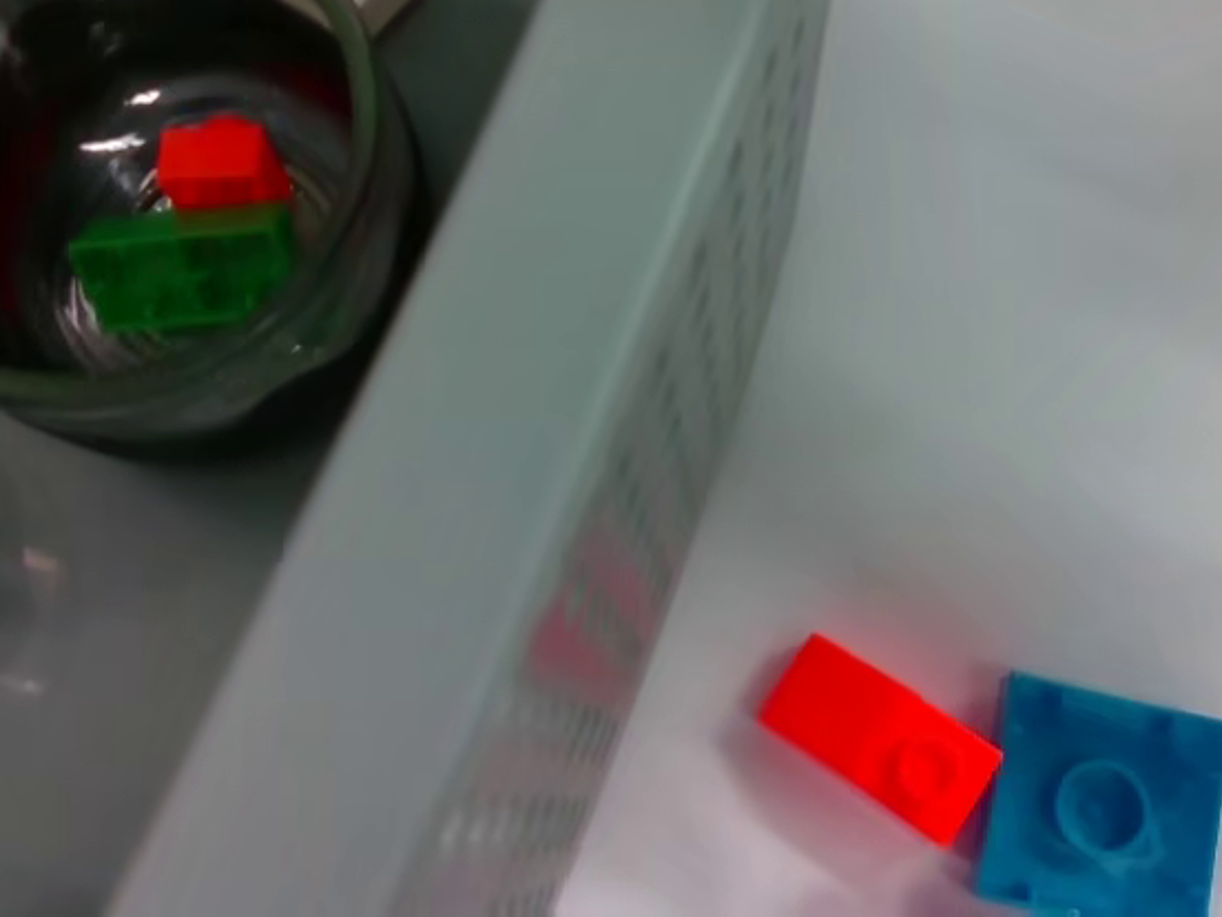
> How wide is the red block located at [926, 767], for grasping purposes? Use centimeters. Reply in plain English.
Around 1.5 cm, I'd say.
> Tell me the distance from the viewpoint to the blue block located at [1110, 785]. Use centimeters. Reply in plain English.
Roughly 19.4 cm from the viewpoint.
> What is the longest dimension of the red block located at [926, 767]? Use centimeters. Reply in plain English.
It comes to about 3.2 cm.
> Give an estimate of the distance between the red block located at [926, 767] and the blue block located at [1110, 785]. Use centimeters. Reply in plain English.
Around 2.8 cm, point to point.
